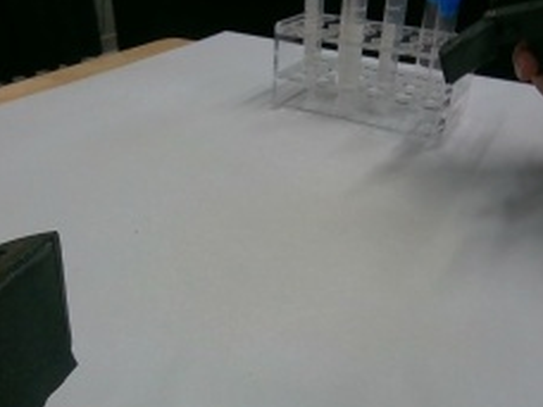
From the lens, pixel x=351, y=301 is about 9.8 inches away.
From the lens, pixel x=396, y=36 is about 16.7 inches away.
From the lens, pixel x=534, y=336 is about 9.1 inches away.
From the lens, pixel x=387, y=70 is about 17.0 inches away.
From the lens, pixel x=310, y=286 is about 10.1 inches away.
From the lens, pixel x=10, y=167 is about 14.2 inches away.
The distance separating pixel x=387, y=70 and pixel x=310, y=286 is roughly 9.6 inches.
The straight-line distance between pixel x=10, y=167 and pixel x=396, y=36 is 12.2 inches.
